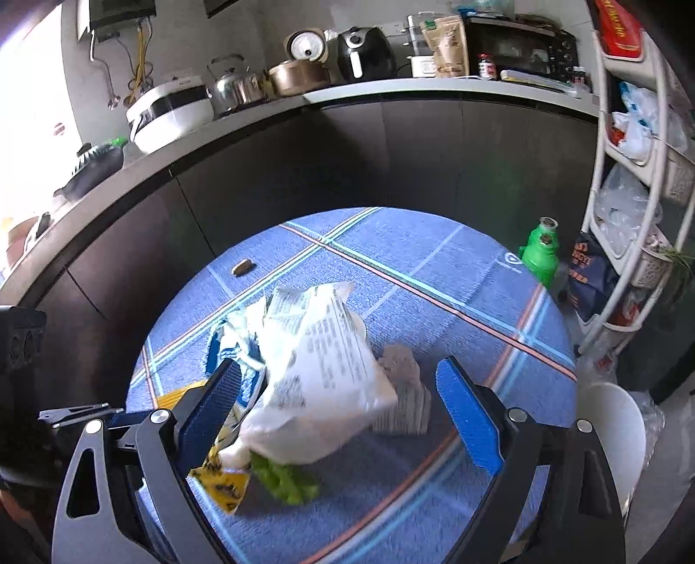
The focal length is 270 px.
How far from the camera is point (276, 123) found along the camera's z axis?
803mm

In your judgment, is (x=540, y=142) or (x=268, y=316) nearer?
(x=268, y=316)

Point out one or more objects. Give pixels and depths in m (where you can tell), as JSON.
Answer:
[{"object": "white round bin", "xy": [616, 434]}, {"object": "green plastic bottle", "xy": [541, 254], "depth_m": 0.646}]

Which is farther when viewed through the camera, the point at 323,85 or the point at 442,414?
the point at 323,85

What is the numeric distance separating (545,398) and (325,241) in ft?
1.204

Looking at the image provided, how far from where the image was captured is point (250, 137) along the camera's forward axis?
2.322 feet

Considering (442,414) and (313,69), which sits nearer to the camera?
(442,414)

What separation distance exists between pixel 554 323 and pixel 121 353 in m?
0.755

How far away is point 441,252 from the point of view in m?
0.343

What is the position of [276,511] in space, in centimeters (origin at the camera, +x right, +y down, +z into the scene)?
(-5.1, 17.7, 15.7)

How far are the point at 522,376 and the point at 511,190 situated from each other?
959 mm

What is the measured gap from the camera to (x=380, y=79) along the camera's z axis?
882 mm

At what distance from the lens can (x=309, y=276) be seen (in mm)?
366

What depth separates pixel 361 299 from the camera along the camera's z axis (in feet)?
1.030

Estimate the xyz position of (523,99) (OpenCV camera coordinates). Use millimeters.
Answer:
(649, -684, 587)

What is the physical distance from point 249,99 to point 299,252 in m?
0.952

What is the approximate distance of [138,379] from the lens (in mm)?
284

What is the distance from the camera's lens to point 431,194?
3.321 feet
